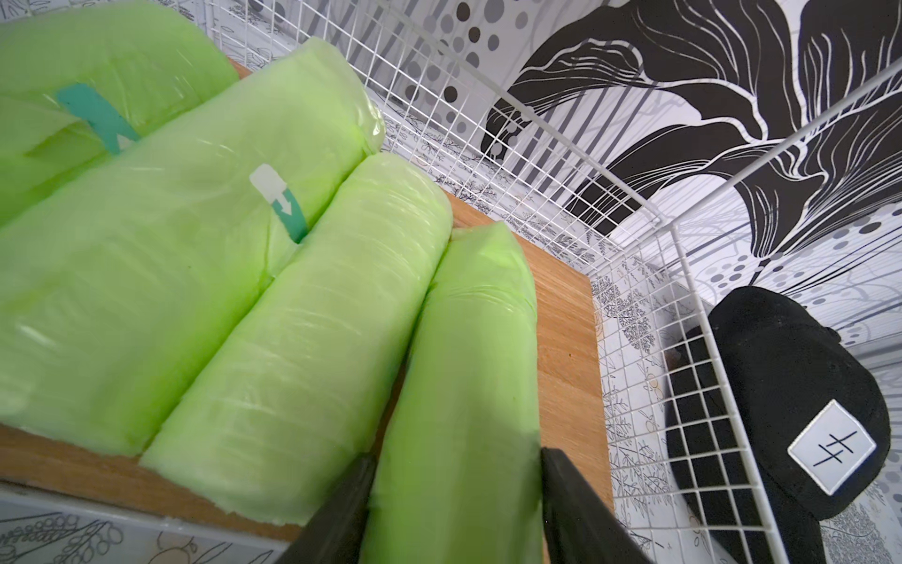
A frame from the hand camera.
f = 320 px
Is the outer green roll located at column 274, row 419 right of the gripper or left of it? Left
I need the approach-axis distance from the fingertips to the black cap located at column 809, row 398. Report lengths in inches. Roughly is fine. 4 in
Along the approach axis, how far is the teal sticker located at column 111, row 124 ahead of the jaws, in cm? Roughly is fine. 4 cm
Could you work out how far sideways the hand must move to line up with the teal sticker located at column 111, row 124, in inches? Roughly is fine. Left: 4 in
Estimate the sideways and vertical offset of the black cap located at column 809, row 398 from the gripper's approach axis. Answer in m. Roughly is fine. Right: 0.26 m, down: 0.08 m
